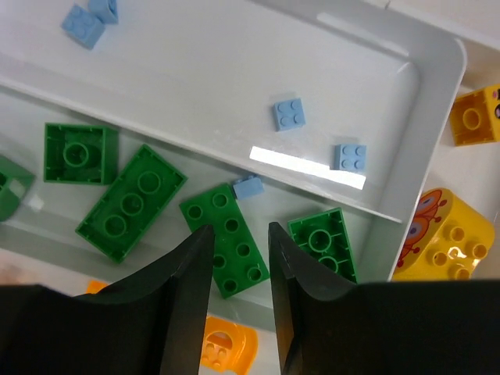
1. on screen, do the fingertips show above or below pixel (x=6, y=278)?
above
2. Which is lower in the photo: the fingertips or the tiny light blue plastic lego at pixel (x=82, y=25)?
the fingertips
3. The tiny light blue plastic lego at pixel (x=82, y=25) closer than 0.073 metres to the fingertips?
nope
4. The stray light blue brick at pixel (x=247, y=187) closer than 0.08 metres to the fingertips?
yep
